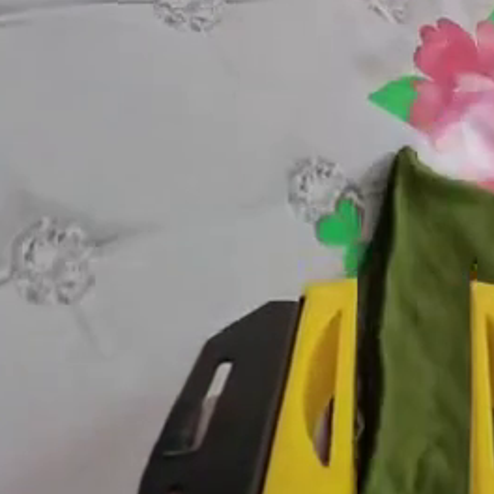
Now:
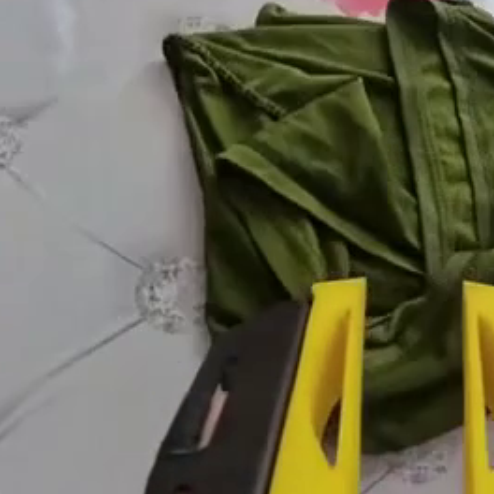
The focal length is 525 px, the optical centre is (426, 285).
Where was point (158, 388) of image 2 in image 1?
out of view
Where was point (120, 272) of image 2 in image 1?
hidden
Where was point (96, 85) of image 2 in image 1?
[199, 224]
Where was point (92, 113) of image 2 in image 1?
[187, 264]
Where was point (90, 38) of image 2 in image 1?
[204, 150]
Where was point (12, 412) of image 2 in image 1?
out of view
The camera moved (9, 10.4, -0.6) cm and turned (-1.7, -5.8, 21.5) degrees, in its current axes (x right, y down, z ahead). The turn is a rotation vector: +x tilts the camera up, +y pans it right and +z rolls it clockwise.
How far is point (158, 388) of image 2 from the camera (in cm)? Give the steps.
Same point in image 1: out of view, so can't triangulate
Depth by eye ≈ 20.1 cm
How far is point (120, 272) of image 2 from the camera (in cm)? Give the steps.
Same point in image 1: hidden, so can't triangulate
Depth by eye ≈ 20.9 cm
